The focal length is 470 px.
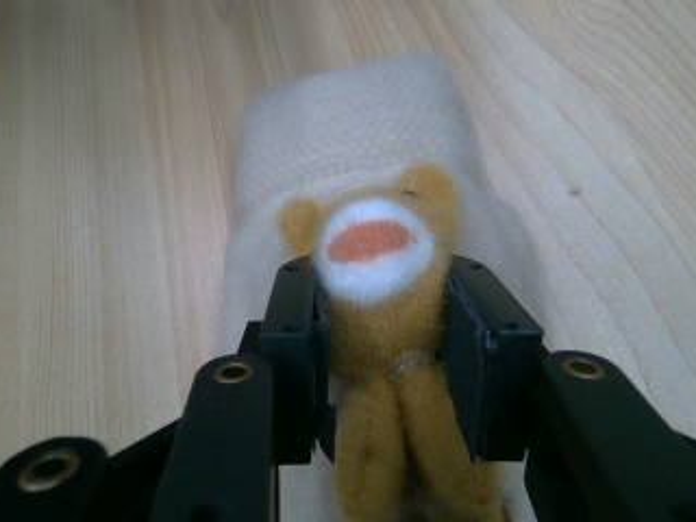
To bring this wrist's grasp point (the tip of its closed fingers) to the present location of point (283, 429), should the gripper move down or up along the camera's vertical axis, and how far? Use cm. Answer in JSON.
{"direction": "down", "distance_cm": 1.8}

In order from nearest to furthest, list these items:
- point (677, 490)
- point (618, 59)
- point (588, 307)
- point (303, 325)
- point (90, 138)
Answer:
point (677, 490), point (303, 325), point (588, 307), point (618, 59), point (90, 138)

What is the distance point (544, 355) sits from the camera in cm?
7.3

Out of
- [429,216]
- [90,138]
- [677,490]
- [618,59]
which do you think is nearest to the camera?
[677,490]

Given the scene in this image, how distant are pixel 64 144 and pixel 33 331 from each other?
0.08 meters

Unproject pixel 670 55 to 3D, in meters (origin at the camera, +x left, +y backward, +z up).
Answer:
(-0.121, -0.179, 0.077)

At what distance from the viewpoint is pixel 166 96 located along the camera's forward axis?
0.20m

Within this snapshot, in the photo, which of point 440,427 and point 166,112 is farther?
point 166,112

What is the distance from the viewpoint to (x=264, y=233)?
0.397 ft

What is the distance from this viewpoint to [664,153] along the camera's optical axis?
16.6 centimetres

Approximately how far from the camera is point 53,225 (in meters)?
0.19

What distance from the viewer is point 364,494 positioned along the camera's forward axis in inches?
3.37

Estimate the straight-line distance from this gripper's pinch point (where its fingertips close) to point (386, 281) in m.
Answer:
0.03

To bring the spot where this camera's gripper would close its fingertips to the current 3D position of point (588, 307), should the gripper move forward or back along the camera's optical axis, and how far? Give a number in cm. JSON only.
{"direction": "forward", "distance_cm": 3.9}

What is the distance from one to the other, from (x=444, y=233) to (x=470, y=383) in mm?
31

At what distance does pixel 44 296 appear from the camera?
0.18m

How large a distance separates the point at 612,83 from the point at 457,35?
0.06 m

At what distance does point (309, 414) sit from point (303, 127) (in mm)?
86

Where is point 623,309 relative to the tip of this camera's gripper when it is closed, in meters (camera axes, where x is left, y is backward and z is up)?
(-0.080, -0.038, -0.007)

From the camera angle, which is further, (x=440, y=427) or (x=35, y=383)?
(x=35, y=383)

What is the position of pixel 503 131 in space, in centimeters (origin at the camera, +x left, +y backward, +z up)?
(-5.8, -17.7, 4.8)

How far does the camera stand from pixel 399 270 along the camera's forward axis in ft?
0.28

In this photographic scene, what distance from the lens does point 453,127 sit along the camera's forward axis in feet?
0.43

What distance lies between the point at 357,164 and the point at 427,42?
0.347ft

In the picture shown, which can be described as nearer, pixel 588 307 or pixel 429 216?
pixel 429 216

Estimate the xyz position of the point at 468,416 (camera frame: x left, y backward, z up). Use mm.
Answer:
(-20, -79, -26)

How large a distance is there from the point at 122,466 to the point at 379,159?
0.09m
